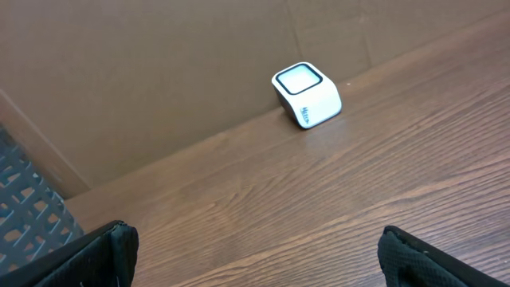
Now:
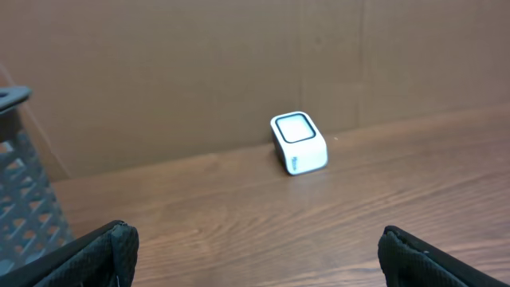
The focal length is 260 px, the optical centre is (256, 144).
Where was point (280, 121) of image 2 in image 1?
[281, 77]
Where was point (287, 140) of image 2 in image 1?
[291, 92]
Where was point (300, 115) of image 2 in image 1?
[302, 65]
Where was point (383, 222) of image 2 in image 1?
[420, 147]
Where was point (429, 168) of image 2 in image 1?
[463, 82]
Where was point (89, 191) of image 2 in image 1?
[108, 195]
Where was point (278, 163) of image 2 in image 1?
[290, 121]
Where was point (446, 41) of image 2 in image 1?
out of view
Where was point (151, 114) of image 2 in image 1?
[151, 105]
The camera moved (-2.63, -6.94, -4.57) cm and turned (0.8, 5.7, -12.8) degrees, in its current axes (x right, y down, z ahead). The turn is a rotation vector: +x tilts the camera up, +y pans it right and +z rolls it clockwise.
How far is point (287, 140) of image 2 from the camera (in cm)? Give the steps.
In image 1: (291, 92)
Lens distortion: small
Without the rotation = (291, 92) rotated by (-0.8, -5.7, 12.8) degrees = (275, 102)
Disparity in y = 102 − 140 = -38 px
Pixels from centre = 102 − 144 = -42 px
Depth = (focal length × move down − pixels from centre × move ahead) ÷ disparity = (260 × (-6.94) − (-42) × (-4.57)) ÷ (-38) = (-1804.4 − 191.94) ÷ (-38) = -1996.34 ÷ (-38) = 52.5 cm
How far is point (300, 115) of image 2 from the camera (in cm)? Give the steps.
In image 1: (302, 65)
Lens distortion: small
Without the rotation = (302, 65) rotated by (-0.8, -5.7, 12.8) degrees = (291, 79)
Disparity in y = 79 − 115 = -36 px
Pixels from centre = 79 − 144 = -65 px
Depth = (focal length × move down − pixels from centre × move ahead) ÷ disparity = (260 × (-6.94) − (-65) × (-4.57)) ÷ (-36) = (-1804.4 − 297.05) ÷ (-36) = -2101.45 ÷ (-36) = 58.4 cm
